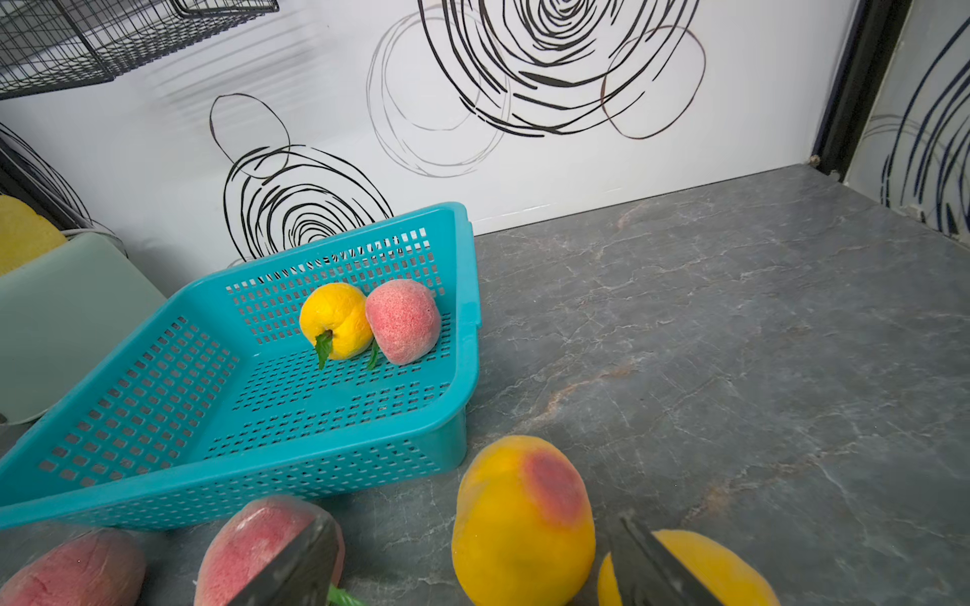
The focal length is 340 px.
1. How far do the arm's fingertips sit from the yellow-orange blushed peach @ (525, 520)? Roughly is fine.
7 cm
